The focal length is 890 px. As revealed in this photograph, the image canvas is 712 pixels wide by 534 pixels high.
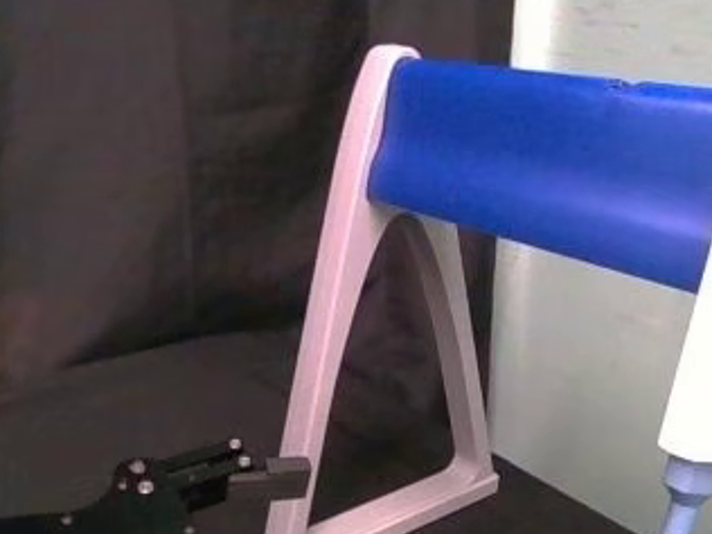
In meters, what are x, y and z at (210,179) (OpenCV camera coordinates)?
(-0.125, -0.075, 0.777)

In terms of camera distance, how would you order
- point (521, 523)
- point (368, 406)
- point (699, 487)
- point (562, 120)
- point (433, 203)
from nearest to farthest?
point (699, 487) < point (562, 120) < point (433, 203) < point (521, 523) < point (368, 406)

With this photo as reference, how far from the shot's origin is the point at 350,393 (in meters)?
0.701

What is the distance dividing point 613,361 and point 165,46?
52.5cm

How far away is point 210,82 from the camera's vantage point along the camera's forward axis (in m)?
0.751

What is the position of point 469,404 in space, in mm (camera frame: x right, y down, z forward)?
(70, 85, 542)

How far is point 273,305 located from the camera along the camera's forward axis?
0.847 meters

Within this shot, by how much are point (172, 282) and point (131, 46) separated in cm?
20.1

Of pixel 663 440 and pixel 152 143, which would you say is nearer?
pixel 663 440

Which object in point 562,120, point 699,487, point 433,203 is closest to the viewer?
point 699,487

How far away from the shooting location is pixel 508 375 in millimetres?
1026

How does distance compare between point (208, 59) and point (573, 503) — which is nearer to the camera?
point (573, 503)

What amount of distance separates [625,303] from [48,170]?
1.782ft

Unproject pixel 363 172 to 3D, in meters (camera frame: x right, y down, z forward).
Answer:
(0.004, -0.046, 0.440)

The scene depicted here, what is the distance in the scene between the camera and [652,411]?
0.867 m

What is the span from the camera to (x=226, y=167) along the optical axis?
78.1cm

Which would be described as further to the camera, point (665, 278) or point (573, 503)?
point (573, 503)

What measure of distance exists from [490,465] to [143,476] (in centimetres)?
29.2

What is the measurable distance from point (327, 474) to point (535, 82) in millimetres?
325

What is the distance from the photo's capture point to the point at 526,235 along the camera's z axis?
0.373 meters

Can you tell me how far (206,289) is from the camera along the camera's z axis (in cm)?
80.5

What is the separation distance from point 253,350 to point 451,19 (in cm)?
36.0

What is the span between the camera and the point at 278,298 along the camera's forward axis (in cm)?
84.8
